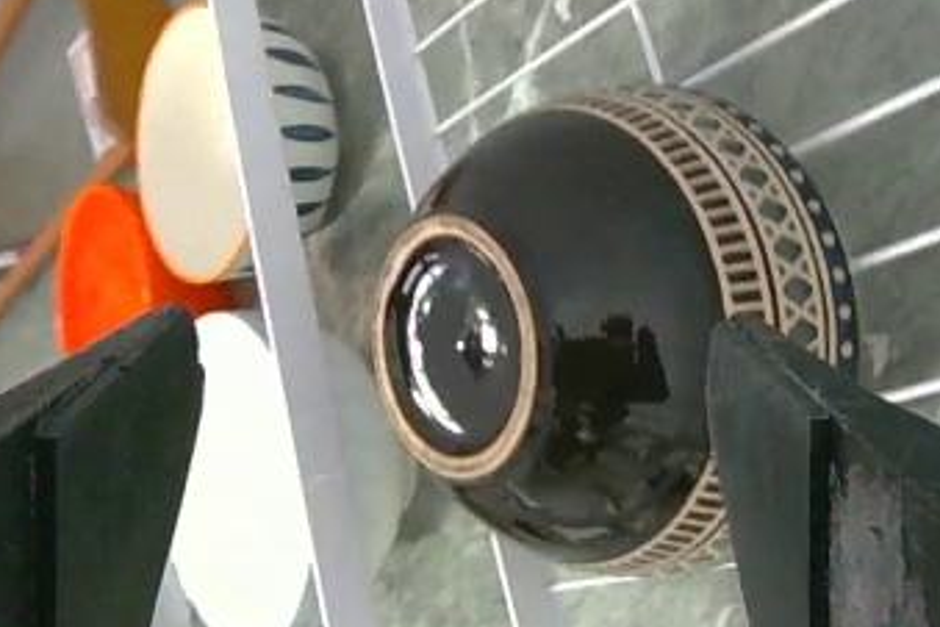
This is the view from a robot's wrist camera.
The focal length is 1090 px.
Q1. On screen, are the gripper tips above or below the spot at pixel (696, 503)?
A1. The gripper tips appear above the spot at pixel (696, 503) in the photo.

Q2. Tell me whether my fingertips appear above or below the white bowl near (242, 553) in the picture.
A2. In the picture, the fingertips are above the white bowl near (242, 553).

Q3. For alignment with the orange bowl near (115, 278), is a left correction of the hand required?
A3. Yes

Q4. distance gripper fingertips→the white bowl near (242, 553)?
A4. The fingertips are 0.281 m from the white bowl near (242, 553).

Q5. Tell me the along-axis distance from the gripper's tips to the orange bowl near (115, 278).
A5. 0.231 m.

